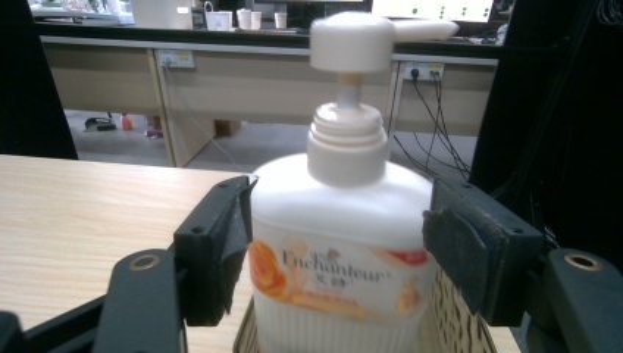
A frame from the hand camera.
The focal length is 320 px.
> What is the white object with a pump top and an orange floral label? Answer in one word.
Bottle
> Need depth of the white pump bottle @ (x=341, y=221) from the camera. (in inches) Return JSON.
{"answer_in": 5.3}
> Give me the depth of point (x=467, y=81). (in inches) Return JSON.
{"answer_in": 53.9}
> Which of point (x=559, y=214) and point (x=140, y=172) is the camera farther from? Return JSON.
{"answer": "point (x=559, y=214)"}
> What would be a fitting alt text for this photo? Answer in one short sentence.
A robot gripper reaches around a white Enchanteur pump bottle on a wooden table in an office.
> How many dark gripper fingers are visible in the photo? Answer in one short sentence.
There are two dark gripper fingers.
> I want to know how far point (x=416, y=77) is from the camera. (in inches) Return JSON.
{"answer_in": 55.3}
